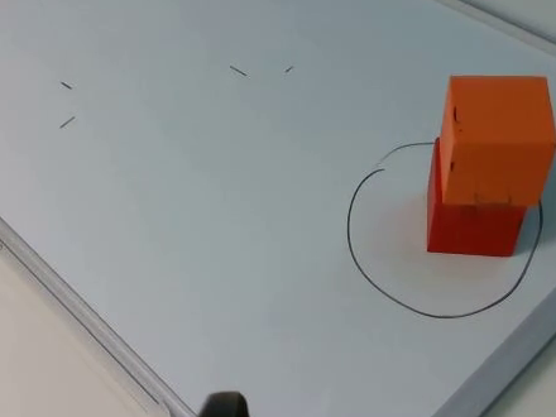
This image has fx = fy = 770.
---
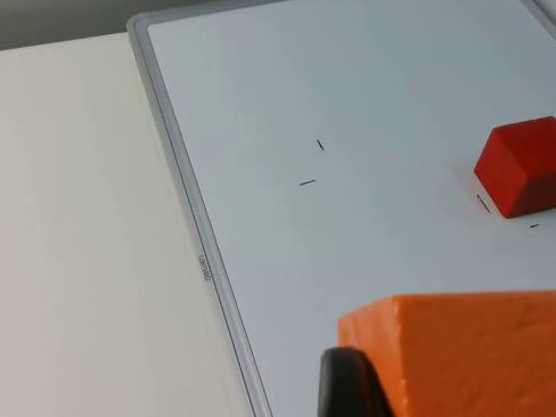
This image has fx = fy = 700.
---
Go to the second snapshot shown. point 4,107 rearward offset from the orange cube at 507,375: 48.0 cm
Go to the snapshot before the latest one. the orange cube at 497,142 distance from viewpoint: 38.7 cm
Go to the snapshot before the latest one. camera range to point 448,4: 62.1 cm
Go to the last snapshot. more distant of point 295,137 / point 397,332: point 295,137
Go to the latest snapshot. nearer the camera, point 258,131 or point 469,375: point 469,375
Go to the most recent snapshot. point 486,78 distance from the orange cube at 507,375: 56.0 cm
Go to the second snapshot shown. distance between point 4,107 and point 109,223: 15.7 cm
